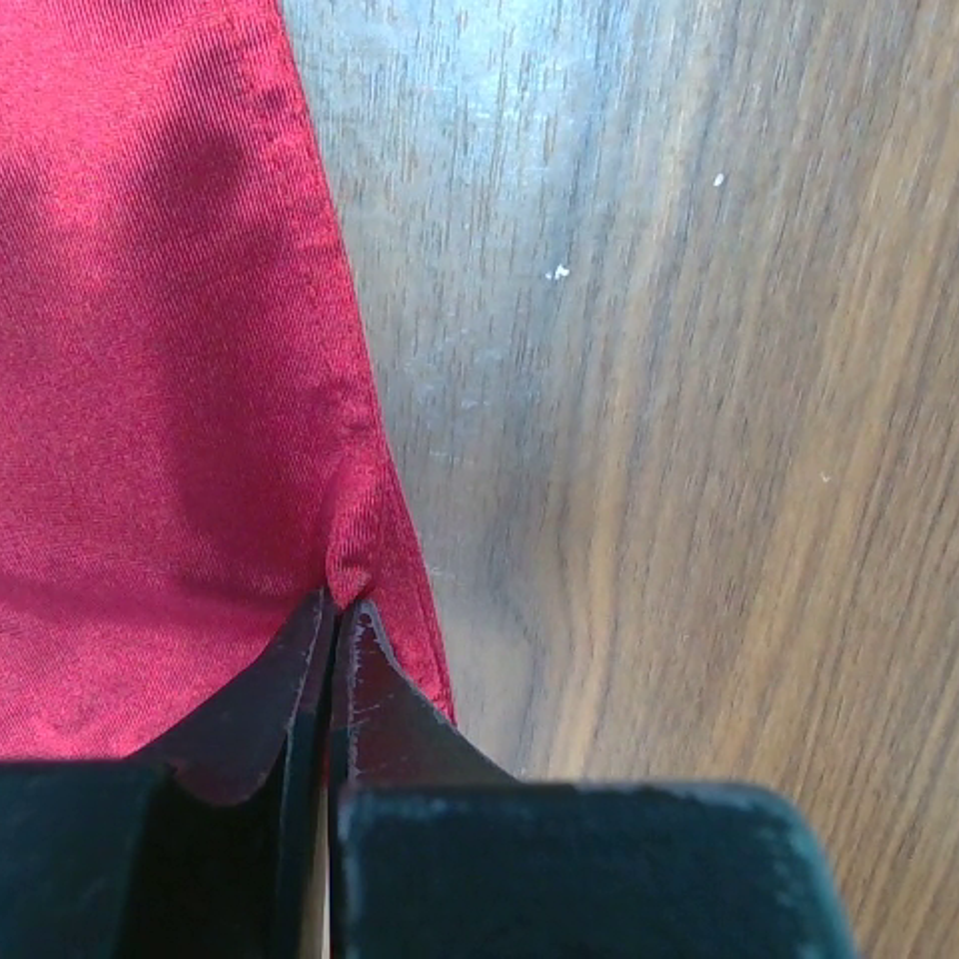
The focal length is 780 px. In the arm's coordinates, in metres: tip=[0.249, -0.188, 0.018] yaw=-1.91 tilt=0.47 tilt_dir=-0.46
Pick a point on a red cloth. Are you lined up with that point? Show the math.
Red cloth: pixel (56, 430)
Where the gripper would land: (338, 596)
Error right in the picture ≈ -0.048 m
Error up in the picture ≈ 0.037 m
Picture right, in the arm's axes = (cos(yaw), sin(yaw)) = (cos(-1.91), sin(-1.91)) = (-0.333, -0.943)
Picture up, in the arm's axes = (-sin(yaw), cos(yaw)) = (0.943, -0.333)
Move = error right · picture right + error up · picture up = -0.048 · (-0.333, -0.943) + 0.037 · (0.943, -0.333) = (0.051, 0.033) m
Target = tip + move = (0.249, -0.188) + (0.051, 0.033) = (0.300, -0.155) m
Length of the move = √(0.051² + 0.033²) = 0.061 m
Lined up (within 0.02 m)? 0.061 ≥ 0.02, so no
